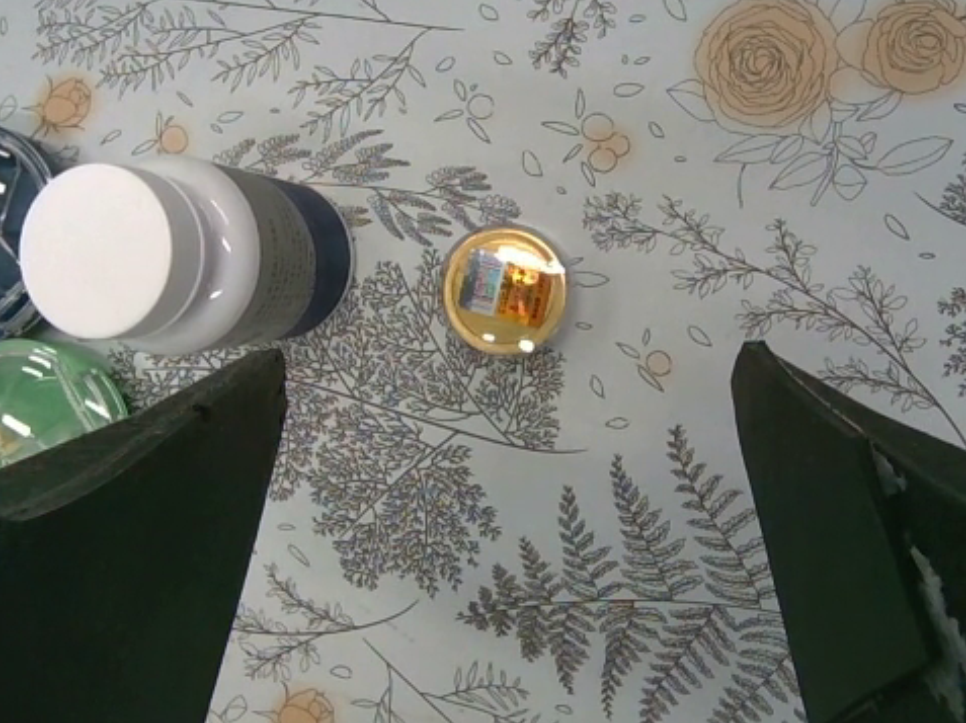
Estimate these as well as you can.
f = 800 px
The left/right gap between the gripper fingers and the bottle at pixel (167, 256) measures 7.3 cm to the left.
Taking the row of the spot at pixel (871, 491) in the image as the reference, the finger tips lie above it.
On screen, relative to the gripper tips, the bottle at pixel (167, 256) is higher.
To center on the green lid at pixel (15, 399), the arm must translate left.
